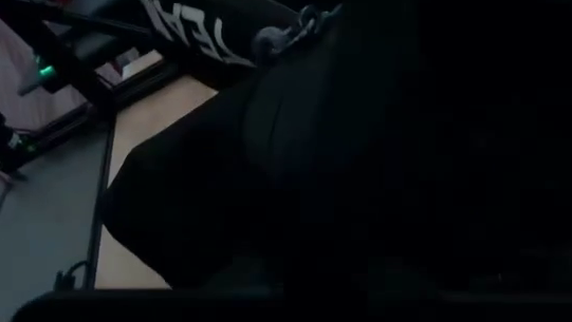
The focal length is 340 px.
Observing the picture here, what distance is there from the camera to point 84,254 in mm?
460

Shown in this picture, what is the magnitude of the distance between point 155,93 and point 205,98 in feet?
0.47

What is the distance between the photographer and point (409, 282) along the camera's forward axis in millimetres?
62

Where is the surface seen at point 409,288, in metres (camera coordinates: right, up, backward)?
(0.021, -0.022, -0.059)

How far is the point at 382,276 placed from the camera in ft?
0.21

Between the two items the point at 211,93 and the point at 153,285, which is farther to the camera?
the point at 211,93

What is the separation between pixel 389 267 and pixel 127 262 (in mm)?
431

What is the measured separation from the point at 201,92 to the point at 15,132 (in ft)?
1.41

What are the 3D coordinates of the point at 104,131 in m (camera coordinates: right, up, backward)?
(-0.352, 0.058, -0.644)

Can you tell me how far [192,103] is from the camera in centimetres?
58.2

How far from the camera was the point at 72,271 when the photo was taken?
1.460ft

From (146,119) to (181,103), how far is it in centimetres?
7.3

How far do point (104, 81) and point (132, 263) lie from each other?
0.40m

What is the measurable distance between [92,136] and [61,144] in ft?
0.31

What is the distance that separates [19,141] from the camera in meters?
0.68

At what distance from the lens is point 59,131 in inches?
26.89

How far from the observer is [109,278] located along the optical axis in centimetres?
41.7

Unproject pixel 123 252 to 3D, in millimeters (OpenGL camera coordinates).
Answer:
(-213, -120, -436)

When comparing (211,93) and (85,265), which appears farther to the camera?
(211,93)

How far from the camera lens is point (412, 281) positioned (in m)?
0.06
